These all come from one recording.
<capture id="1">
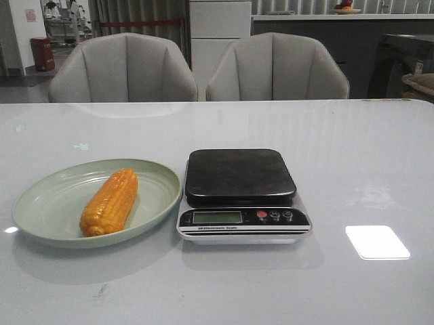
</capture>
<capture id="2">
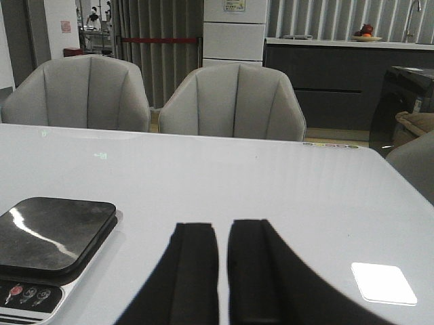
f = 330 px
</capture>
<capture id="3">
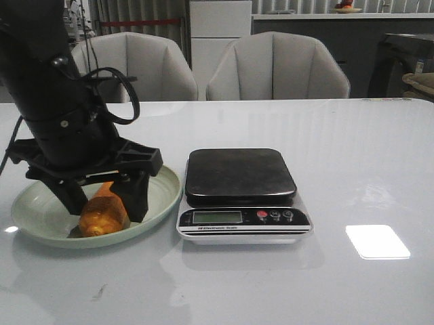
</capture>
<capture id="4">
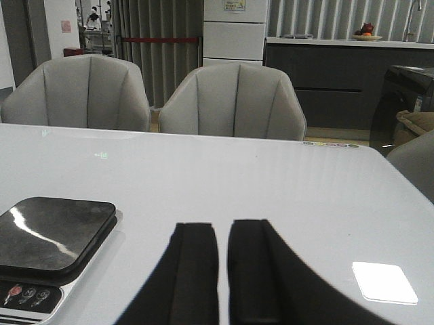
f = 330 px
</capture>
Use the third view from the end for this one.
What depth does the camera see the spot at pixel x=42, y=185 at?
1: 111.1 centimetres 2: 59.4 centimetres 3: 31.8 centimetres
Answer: 2
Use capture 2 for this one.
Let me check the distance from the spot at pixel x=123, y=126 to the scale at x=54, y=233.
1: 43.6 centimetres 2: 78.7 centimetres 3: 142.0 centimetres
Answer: 2
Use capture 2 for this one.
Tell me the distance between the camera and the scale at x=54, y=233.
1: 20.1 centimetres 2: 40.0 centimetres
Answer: 2
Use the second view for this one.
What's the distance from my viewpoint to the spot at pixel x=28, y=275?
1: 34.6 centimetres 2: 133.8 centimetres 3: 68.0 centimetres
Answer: 1
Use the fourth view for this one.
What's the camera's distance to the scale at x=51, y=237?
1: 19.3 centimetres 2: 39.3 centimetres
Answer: 2
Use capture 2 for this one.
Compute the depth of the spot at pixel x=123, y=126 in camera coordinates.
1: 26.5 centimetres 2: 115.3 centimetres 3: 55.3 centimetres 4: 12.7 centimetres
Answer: 2
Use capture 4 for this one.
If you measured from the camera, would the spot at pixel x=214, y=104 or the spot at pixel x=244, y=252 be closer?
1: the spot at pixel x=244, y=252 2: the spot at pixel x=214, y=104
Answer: 1
